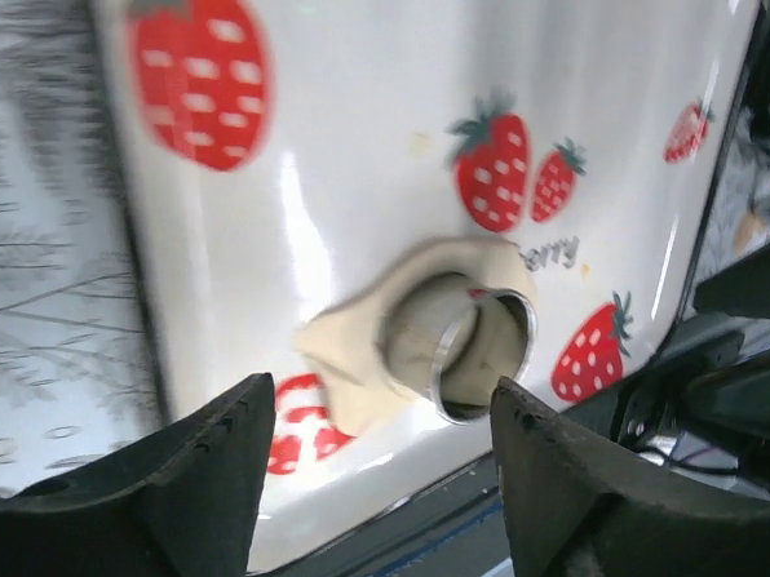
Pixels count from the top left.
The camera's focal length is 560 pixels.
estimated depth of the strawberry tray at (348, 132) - 19.2 centimeters.
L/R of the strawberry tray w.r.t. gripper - Left.
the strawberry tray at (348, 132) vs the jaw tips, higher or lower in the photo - Higher.
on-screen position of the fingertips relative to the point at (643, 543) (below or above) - Above.
